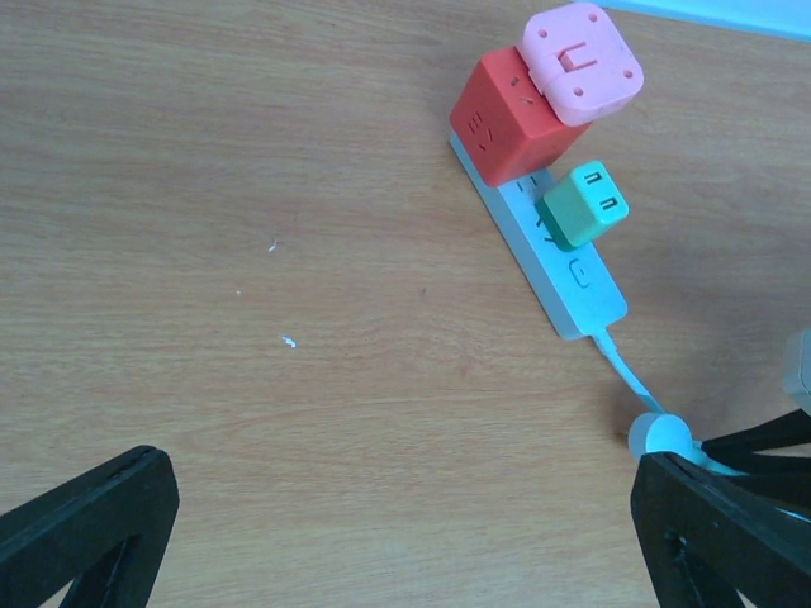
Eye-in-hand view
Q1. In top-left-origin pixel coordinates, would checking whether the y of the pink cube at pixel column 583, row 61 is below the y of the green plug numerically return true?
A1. yes

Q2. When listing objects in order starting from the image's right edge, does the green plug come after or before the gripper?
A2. before

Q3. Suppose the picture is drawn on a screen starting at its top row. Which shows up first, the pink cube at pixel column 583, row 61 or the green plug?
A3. the pink cube

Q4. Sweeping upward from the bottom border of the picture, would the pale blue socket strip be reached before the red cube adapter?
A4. yes

